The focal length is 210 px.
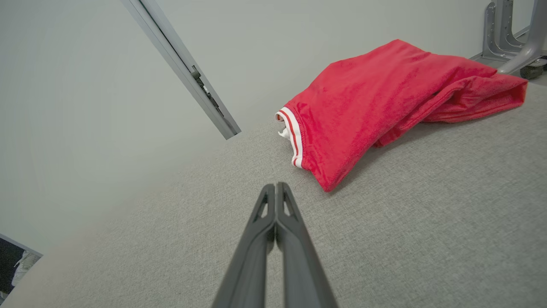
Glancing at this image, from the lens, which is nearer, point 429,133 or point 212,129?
point 429,133

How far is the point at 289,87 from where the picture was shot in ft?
1.881

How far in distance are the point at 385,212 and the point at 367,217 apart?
0.049 feet

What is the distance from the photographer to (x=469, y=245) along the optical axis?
137mm

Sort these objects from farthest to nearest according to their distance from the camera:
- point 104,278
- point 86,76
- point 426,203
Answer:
point 86,76
point 104,278
point 426,203

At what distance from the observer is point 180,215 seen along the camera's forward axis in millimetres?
287

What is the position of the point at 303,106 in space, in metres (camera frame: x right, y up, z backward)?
(0.036, 0.055, -0.249)

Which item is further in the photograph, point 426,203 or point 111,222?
point 111,222

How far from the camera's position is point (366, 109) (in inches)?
7.89

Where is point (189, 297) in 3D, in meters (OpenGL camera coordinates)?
(-0.079, -0.137, -0.196)

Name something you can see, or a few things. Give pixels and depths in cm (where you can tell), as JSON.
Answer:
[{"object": "castor", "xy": [532, 70]}, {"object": "grey metal bracket", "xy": [491, 39], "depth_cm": 68.4}]

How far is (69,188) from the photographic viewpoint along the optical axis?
538mm

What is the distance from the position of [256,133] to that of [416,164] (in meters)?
0.237

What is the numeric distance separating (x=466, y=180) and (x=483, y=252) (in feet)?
0.198

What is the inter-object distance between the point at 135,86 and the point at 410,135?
547mm

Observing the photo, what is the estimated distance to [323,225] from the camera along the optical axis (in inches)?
7.47

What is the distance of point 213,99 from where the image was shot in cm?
54.3

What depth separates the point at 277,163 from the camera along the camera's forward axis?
276 millimetres
